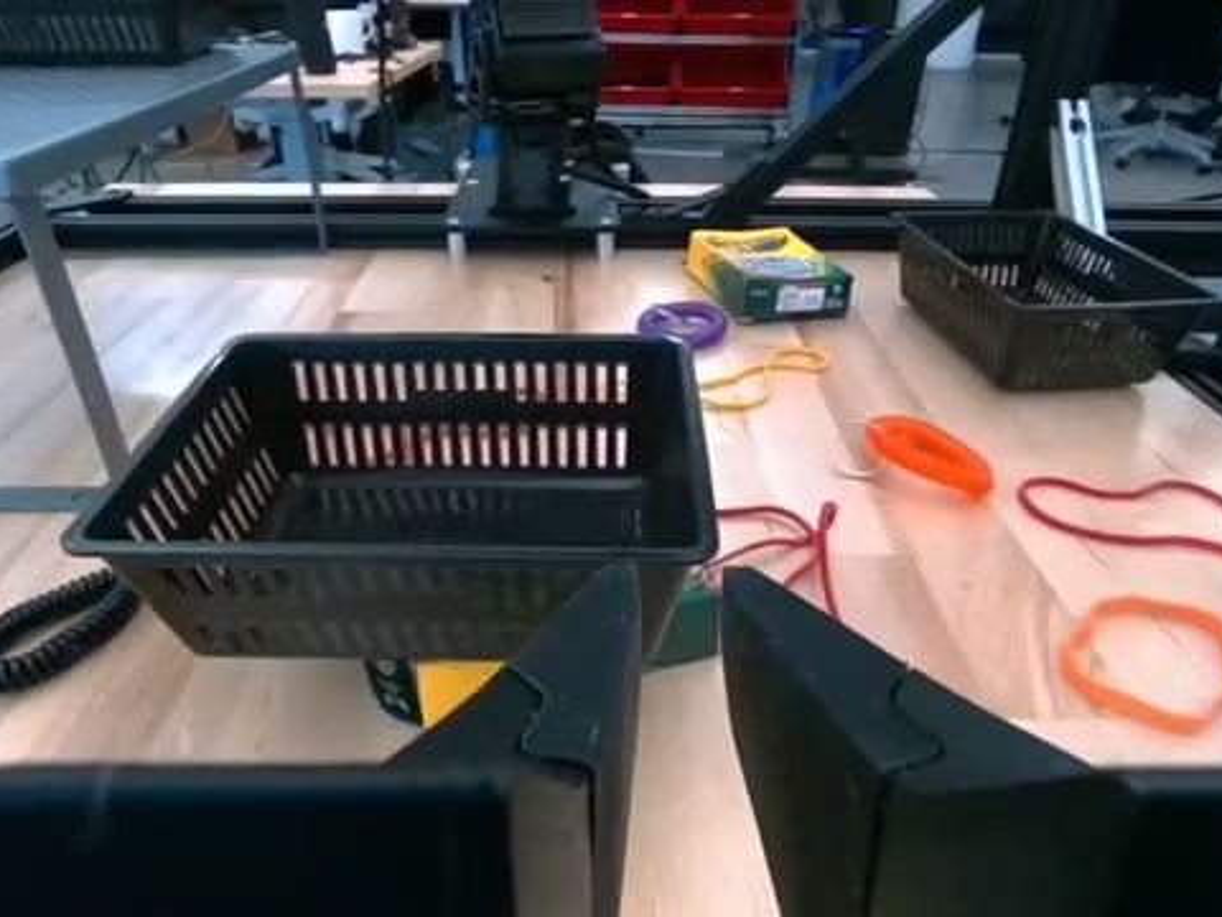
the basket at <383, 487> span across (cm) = 15.1
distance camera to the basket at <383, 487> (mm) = 295
